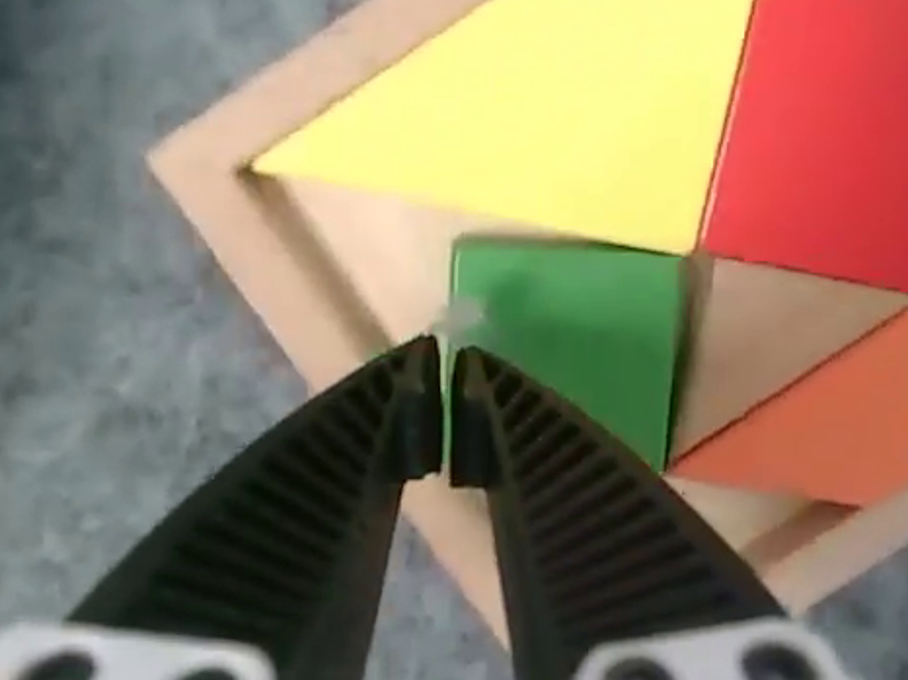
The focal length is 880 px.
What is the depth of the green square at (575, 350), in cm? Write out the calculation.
Real size ≈ 3.4 cm
Opposite edges: (464, 338), (675, 362)
Apparent size = √((675 − 464)² + (362 − 338)²) = 212 px
Distance from the camera = focal length × real size ÷ apparent size = 880 × 3.4 ÷ 212 = 14.1 cm
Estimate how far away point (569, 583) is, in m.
0.09
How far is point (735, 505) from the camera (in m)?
0.15
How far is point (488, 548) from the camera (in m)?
0.15
